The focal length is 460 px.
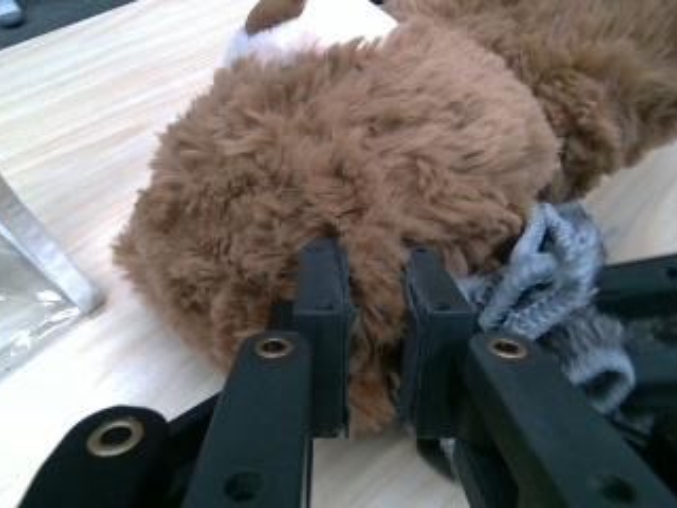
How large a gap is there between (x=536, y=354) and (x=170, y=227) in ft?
0.329

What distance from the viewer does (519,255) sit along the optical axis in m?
0.122

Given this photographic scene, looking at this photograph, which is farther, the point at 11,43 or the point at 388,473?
the point at 11,43

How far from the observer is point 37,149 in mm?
241

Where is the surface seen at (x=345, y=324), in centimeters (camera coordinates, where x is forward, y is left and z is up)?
(7.9, -0.1, -1.2)

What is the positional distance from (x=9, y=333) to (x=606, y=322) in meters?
0.221

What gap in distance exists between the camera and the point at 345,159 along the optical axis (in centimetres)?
10.8

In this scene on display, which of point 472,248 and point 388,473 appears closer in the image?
point 472,248

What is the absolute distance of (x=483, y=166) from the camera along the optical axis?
106mm

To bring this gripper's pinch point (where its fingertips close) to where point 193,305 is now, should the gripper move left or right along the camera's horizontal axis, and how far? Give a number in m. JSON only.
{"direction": "left", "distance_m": 0.047}

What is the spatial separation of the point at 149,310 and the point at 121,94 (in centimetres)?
14.7

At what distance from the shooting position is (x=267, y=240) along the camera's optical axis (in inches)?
4.45

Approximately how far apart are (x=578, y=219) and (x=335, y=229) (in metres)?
0.073

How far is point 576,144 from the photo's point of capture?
149mm

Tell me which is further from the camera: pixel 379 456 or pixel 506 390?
pixel 379 456

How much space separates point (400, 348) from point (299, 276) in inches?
1.00

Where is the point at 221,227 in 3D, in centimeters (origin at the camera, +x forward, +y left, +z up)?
(12.0, 3.1, 0.7)

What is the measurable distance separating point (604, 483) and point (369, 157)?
0.077m

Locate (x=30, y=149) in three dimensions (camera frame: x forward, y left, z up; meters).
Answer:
(0.241, 0.166, 0.057)

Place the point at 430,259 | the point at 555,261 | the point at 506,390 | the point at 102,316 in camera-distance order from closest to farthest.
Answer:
the point at 506,390, the point at 430,259, the point at 555,261, the point at 102,316

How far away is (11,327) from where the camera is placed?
189 millimetres

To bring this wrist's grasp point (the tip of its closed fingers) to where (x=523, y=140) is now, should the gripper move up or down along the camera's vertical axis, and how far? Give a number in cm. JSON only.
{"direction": "up", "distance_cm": 3.4}

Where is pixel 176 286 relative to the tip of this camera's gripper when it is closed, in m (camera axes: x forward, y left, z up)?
(0.014, 0.051, -0.002)

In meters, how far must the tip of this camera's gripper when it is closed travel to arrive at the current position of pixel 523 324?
0.045

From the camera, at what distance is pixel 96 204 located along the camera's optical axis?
22.5cm

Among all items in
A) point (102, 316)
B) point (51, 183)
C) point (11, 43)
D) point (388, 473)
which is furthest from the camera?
point (11, 43)

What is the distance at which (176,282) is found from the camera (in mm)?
127
